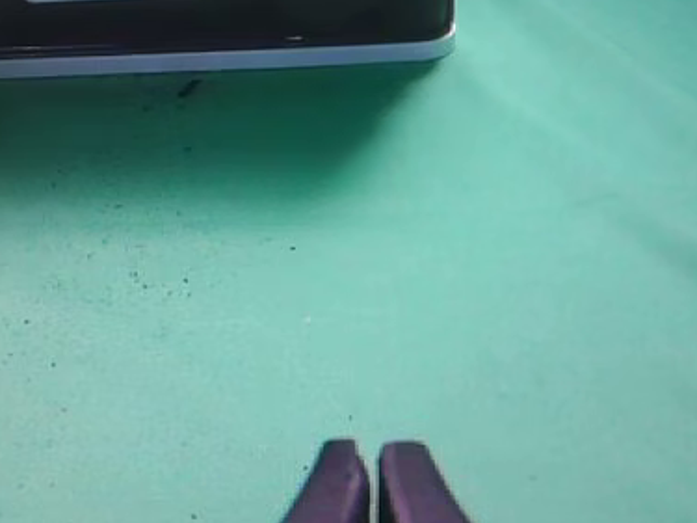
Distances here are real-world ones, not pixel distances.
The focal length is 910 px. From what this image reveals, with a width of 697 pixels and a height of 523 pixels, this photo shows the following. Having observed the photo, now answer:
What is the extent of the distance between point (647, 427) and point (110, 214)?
240 millimetres

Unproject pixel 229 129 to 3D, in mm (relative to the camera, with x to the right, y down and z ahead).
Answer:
(-58, -65, 448)

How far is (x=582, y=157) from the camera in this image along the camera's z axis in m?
0.405

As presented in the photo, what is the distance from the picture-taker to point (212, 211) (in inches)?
15.64

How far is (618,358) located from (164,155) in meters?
0.234

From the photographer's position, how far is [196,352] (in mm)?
330

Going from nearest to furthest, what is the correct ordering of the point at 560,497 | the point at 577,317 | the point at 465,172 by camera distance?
the point at 560,497 → the point at 577,317 → the point at 465,172

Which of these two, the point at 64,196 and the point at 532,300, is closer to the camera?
the point at 532,300

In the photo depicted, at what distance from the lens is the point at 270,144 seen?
434 millimetres

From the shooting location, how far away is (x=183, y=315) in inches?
13.62

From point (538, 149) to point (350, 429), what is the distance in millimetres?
179

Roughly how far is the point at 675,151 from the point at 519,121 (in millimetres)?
73

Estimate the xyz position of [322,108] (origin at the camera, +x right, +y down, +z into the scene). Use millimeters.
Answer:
(-13, -77, 456)

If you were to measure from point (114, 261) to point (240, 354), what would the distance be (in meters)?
0.082

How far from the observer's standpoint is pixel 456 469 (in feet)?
0.921

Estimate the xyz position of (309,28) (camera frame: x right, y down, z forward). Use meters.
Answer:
(-0.021, -0.124, 0.483)

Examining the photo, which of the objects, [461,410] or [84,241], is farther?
[84,241]

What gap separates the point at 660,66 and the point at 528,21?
8.4 centimetres

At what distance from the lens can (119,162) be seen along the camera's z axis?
0.433 metres

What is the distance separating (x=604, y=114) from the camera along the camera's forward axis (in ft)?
1.415

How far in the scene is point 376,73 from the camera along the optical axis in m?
0.480

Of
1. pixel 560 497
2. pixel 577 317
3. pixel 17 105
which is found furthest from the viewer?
pixel 17 105
